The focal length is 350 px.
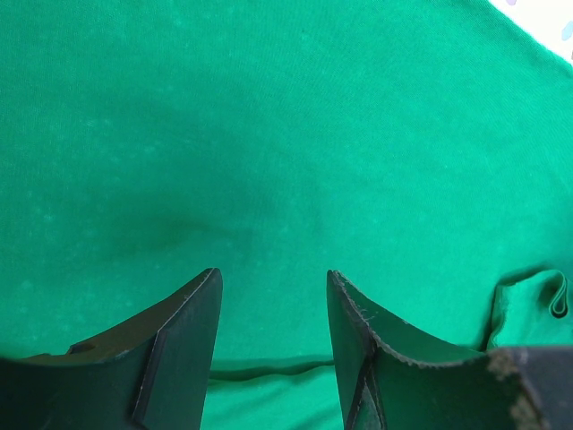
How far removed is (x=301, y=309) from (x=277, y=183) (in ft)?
0.267

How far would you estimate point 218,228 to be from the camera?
17.3cm

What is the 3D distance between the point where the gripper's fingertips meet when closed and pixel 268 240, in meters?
0.041

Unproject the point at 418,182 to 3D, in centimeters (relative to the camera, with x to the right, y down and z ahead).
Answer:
(8.0, -2.3, 22.2)

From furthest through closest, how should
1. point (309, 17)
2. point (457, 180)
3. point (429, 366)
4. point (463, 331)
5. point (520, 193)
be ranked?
point (463, 331) → point (520, 193) → point (457, 180) → point (309, 17) → point (429, 366)

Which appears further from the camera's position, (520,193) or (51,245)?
(520,193)

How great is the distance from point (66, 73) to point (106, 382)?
0.121 metres

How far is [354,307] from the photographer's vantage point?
98mm

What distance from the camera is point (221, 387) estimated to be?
0.192 metres

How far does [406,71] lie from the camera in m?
0.192

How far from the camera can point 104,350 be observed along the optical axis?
0.067 metres

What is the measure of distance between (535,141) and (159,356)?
297 millimetres

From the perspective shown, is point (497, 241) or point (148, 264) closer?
point (148, 264)

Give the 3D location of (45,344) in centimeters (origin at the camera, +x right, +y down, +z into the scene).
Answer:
(-11.0, 5.6, 15.4)

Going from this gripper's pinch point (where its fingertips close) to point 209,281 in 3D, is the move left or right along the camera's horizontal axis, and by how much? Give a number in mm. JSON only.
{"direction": "left", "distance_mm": 21}

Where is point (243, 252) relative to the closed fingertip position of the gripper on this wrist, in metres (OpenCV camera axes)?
(-0.018, -0.007, 0.034)

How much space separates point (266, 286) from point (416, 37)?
0.159 meters

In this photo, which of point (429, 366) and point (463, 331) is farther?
point (463, 331)

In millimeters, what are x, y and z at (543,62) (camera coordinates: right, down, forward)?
(173, -107, 238)

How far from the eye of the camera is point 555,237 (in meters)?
0.320

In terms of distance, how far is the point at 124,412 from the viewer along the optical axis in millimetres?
60

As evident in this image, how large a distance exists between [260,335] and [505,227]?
213mm

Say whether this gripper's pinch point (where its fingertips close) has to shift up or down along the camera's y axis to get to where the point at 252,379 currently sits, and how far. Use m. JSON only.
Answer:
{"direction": "down", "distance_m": 0.071}

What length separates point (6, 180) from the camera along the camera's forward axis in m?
0.129

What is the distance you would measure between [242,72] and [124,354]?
0.129 metres

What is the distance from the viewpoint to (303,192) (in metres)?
0.187

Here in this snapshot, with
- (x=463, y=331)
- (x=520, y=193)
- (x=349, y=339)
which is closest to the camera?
(x=349, y=339)
